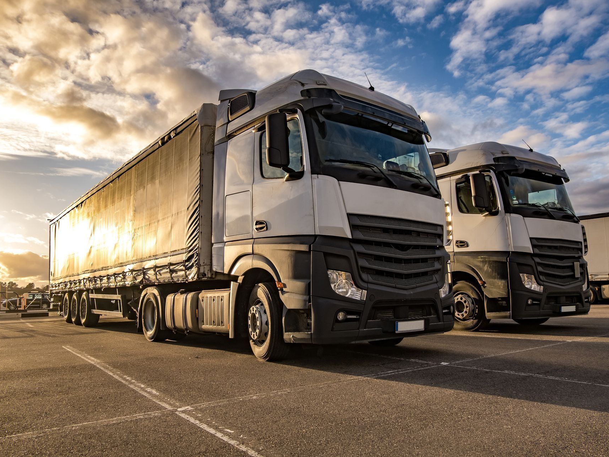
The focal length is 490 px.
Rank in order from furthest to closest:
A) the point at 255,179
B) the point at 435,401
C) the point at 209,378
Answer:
the point at 255,179 → the point at 209,378 → the point at 435,401

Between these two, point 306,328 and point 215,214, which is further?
point 215,214

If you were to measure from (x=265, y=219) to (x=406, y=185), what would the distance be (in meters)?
1.84

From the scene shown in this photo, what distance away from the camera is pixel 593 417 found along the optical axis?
3.55 metres

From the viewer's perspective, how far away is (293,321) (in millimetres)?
5683

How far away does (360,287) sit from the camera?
551 cm

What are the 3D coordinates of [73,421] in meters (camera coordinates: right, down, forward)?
(-1.75, 1.46, 3.68)

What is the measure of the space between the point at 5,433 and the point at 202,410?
138 centimetres

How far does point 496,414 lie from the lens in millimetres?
3675

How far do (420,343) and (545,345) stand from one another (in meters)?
1.83

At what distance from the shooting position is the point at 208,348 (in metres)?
8.00

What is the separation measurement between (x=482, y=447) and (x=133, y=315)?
9.51 metres

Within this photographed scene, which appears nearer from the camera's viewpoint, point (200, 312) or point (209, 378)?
point (209, 378)

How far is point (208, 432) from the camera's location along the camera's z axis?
3.33 metres

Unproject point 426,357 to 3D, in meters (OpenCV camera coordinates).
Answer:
(1.61, 1.70, 6.43)

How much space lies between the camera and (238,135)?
712 centimetres

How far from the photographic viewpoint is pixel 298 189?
5.77 m

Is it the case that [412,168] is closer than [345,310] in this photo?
No

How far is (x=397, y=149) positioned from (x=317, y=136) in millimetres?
1313

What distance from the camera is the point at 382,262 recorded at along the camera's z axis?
18.8 ft

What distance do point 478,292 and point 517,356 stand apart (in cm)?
311

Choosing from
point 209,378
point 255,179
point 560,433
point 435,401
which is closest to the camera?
point 560,433

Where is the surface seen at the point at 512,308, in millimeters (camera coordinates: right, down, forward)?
(3710, 1422, 8722)
